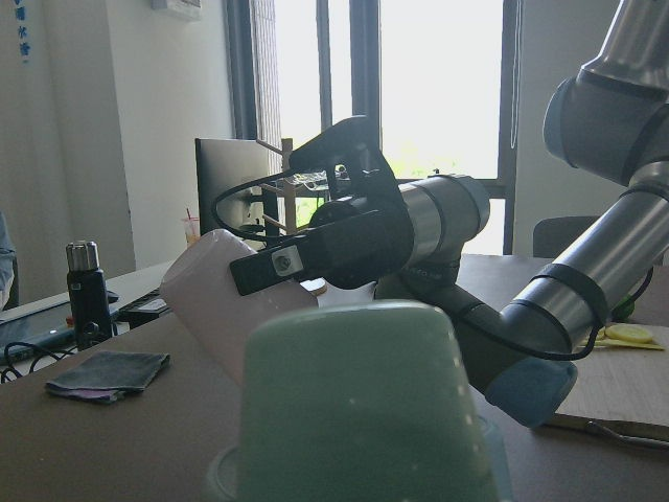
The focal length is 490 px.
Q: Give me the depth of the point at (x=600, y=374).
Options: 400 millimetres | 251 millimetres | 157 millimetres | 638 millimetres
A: 638 millimetres
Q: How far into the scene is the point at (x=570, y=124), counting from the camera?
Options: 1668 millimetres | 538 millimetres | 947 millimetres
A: 538 millimetres
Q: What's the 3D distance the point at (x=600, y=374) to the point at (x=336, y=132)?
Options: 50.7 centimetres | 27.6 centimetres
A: 50.7 centimetres
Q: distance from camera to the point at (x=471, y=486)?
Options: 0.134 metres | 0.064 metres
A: 0.134 metres
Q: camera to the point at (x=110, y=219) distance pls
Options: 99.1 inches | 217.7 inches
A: 99.1 inches
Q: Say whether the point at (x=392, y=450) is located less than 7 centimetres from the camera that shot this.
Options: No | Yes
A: No
